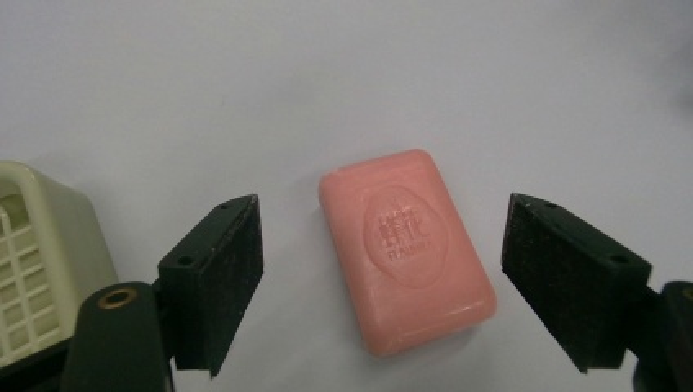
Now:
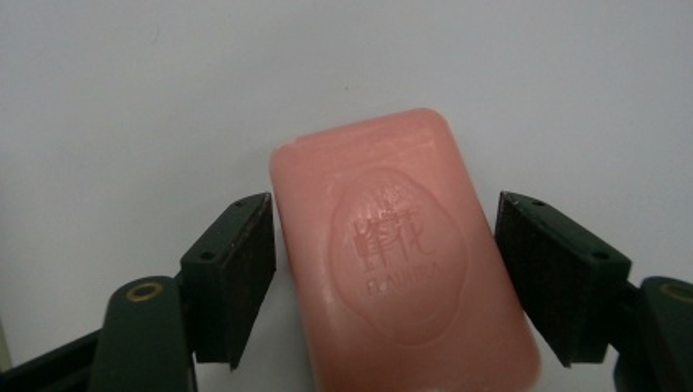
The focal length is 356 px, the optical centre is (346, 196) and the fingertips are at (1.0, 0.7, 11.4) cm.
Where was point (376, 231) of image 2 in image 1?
[392, 223]
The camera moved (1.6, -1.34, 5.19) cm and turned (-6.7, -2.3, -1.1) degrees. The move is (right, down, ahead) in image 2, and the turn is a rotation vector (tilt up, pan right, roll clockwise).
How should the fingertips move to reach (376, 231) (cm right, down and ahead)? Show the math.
In image 1: (392, 223)
Lens distortion: small
Corrected for the turn = (392, 223) rotated by (6.7, 2.3, 1.1) degrees = (406, 182)
Parallax in y = 182 - 231 = -49 px
Pixels from centre = 182 - 196 = -14 px
Depth = (focal length * move down - pixels from centre * move ahead) / parallax = (356 * (-1.34) - (-14) * 5.19) / (-49) = (-477.04 - (-72.66)) / (-49) = -404.38 / (-49) = 8.3 cm
Right of the camera = (x - centre x) * depth / focal length = (376 - 346) * 8.3 / 356 = 0.7 cm
Down from the camera = (y - centre y) * depth / focal length = (231 - 196) * 8.3 / 356 = 0.8 cm
From the fingertips = (right, down, depth) - fingertips = (0.7, 0.8, 8.3) - (1.0, 0.7, 11.4) = (-0.3, 0.1, -3.1) cm
Would closing now pinch that exact spot? maybe
